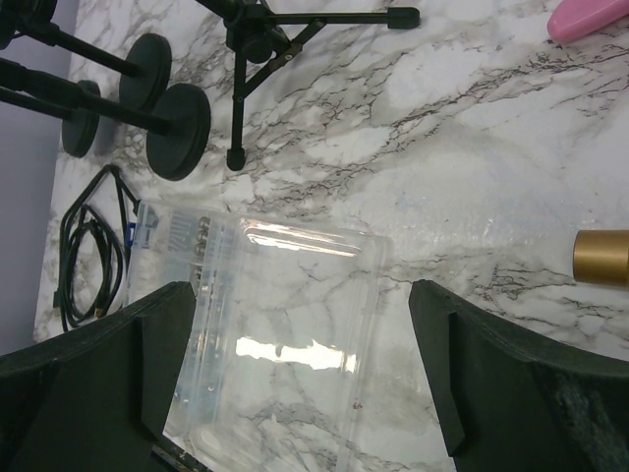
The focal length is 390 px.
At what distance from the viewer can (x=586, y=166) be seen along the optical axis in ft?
0.64

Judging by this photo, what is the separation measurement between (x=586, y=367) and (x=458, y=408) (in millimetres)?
46

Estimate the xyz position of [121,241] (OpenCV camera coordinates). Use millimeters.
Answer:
(-257, 4, 504)

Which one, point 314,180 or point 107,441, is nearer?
point 107,441

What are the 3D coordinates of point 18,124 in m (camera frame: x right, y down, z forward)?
(-0.551, -0.210, 0.702)

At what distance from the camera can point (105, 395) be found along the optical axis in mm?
86

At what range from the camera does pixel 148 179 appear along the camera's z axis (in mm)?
478

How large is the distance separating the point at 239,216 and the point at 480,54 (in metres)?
0.23

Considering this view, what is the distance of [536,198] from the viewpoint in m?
0.21

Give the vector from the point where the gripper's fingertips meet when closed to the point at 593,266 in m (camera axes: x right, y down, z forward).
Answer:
(0.130, -0.007, 0.022)

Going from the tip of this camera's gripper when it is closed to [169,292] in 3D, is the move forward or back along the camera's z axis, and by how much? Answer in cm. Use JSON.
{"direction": "back", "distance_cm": 2.3}

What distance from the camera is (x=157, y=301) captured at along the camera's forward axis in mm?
117

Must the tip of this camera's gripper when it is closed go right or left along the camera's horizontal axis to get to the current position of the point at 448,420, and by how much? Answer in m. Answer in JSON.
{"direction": "right", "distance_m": 0.044}

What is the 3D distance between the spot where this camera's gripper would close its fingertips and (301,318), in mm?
159

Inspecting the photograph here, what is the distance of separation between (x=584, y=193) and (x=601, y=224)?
18mm

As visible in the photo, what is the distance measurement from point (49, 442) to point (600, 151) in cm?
24.0

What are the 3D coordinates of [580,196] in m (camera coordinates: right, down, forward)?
(0.134, -0.021, 0.195)

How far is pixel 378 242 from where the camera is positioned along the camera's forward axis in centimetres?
26.6

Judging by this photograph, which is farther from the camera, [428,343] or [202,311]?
[202,311]

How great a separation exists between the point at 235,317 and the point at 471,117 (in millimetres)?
251

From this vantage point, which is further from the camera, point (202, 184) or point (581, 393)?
point (202, 184)

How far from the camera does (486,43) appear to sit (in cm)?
23.3

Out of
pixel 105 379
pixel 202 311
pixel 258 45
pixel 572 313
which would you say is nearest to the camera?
pixel 105 379

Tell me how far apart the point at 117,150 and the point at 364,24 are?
419mm

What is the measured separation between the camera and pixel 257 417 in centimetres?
32.1

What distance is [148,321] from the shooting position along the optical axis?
108mm

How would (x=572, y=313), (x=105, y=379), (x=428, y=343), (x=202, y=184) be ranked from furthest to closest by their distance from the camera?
1. (x=202, y=184)
2. (x=572, y=313)
3. (x=428, y=343)
4. (x=105, y=379)
